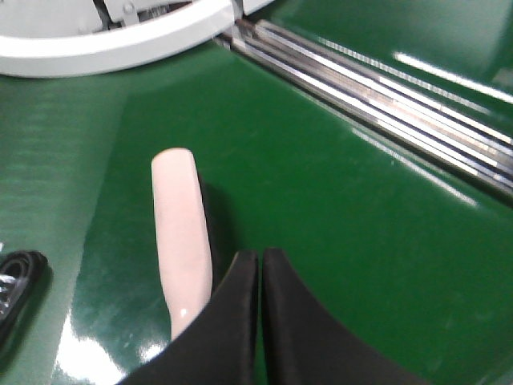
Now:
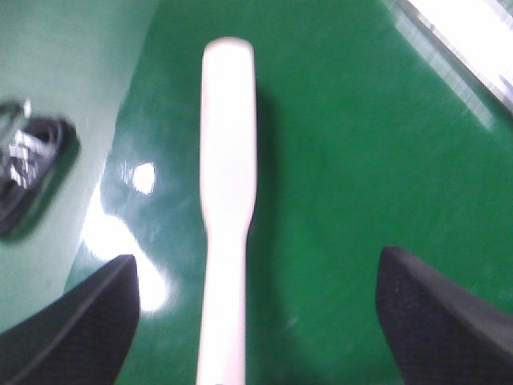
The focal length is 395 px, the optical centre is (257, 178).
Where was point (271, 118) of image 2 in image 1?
[224, 207]
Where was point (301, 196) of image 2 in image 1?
hidden
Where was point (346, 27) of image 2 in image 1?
[275, 122]
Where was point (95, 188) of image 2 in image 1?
[68, 312]
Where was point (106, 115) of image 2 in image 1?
[74, 241]
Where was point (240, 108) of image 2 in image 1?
[185, 199]
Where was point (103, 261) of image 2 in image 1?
[79, 383]
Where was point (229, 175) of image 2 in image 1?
[182, 257]
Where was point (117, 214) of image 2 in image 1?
[90, 332]
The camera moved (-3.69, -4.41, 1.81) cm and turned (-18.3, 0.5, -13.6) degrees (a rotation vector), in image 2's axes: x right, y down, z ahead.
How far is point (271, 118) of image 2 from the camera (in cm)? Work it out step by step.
In image 1: (224, 207)
Lens distortion: small
With the camera's turn undone = (224, 207) rotated by (18.3, -0.5, 13.6) degrees = (229, 71)
Parallax in y = 71 - 118 = -47 px
Pixels from centre = 71 - 178 = -107 px
Depth = (focal length * move down - pixels from centre * move ahead) / parallax = (395 * (-4.41) - (-107) * 1.81) / (-47) = (-1741.95 - (-193.67)) / (-47) = -1548.28 / (-47) = 32.9 cm
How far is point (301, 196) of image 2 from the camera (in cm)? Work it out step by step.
In image 1: hidden, so can't triangulate
Depth ~ 31.1 cm
